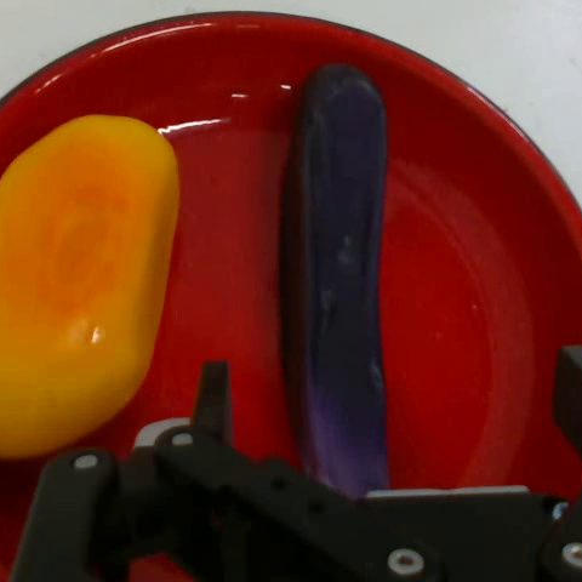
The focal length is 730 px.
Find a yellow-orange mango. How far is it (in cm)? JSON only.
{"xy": [53, 354], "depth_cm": 22.0}
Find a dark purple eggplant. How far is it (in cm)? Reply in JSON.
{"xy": [336, 175], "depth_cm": 26.6}
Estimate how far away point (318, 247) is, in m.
0.254
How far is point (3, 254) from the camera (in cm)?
23.4
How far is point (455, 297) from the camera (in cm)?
29.1
